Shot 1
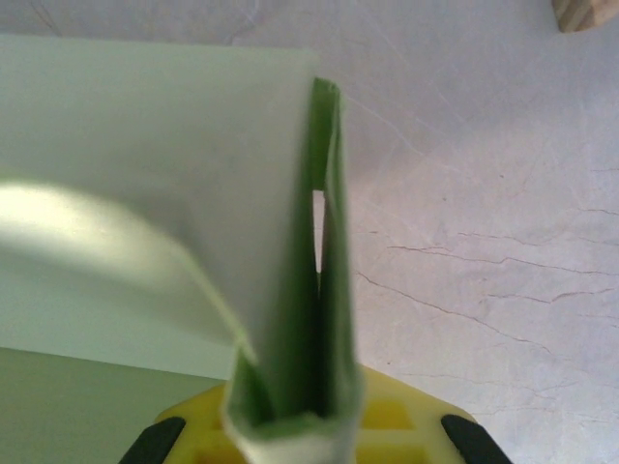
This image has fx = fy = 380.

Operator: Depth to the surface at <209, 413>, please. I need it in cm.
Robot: 6.5 centimeters
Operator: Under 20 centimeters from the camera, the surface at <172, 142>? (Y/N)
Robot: Y
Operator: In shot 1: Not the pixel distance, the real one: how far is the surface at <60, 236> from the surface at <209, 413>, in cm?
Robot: 9.8 centimeters
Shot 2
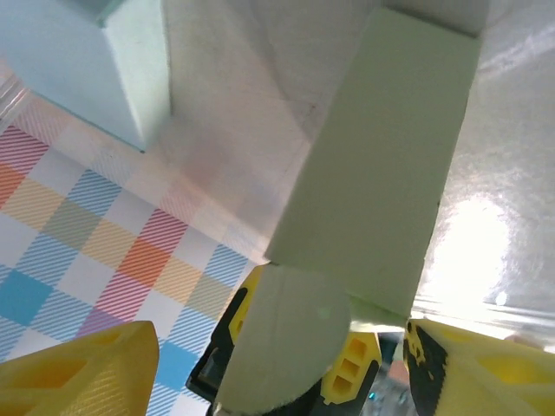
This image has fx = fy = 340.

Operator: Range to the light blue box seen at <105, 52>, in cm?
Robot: 16.3 centimeters
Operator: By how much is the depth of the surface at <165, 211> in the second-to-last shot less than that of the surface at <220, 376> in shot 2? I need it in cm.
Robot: 8.1 centimeters
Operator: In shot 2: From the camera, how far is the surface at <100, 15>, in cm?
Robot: 14.1 centimeters
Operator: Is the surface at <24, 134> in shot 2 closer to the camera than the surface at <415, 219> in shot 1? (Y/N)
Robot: N
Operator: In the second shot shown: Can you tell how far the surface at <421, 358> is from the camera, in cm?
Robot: 8.3 centimeters
